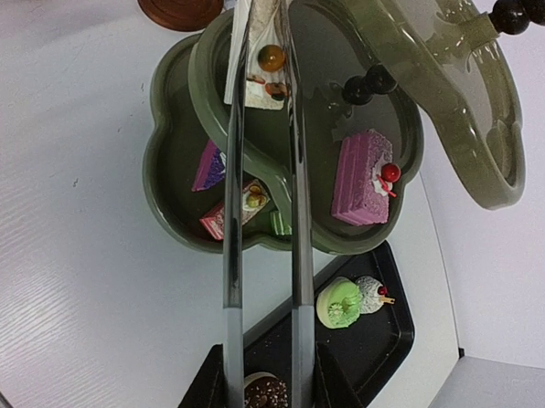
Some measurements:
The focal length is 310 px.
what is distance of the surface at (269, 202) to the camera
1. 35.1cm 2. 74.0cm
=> 1.
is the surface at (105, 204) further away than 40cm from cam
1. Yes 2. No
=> 2.
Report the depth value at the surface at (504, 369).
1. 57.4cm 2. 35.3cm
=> 1.
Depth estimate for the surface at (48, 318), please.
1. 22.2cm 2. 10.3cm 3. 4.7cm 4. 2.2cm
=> 1.
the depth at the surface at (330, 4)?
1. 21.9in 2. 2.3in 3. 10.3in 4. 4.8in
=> 3.
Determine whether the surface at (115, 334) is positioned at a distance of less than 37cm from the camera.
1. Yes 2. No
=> 1.
